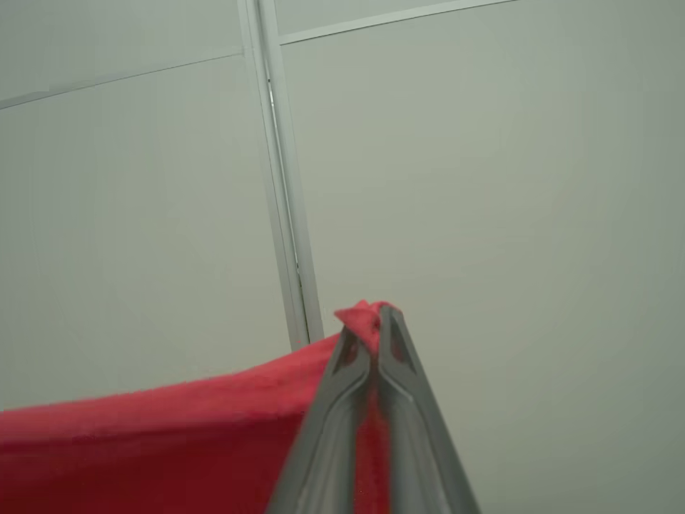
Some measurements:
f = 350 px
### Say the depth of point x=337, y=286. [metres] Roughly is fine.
0.70 m

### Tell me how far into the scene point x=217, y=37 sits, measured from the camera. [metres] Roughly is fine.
0.75 m

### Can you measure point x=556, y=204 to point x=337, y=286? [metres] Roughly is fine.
0.44 m

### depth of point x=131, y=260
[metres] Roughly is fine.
0.76 m

